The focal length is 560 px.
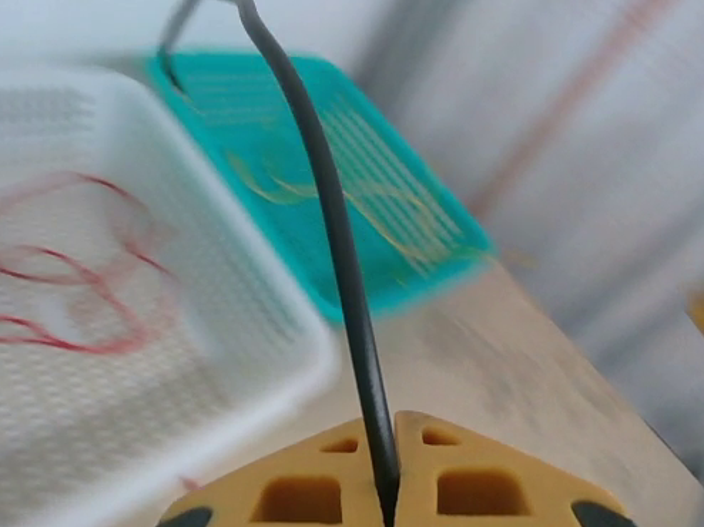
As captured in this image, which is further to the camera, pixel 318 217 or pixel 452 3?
pixel 452 3

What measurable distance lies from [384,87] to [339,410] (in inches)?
23.51

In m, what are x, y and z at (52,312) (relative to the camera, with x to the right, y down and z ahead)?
(-0.234, 0.038, 0.447)

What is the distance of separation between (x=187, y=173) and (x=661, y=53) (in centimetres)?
57.0

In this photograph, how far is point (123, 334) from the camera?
0.461 metres

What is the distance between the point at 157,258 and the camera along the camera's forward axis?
1.685 feet

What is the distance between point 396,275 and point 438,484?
0.587 m

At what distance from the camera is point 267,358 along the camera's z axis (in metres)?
0.451

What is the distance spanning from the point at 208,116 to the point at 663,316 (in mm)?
636

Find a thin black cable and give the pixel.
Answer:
(338, 225)

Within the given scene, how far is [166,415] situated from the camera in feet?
1.437

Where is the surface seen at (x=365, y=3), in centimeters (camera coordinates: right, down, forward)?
(2.1, -40.1, 83.6)

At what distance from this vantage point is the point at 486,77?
802 millimetres

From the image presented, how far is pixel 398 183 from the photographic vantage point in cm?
66.9

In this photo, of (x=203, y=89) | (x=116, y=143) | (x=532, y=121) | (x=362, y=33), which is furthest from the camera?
(x=362, y=33)

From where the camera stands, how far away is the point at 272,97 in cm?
69.4

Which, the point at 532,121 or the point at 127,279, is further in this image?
the point at 532,121

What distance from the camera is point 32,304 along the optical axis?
17.50 inches
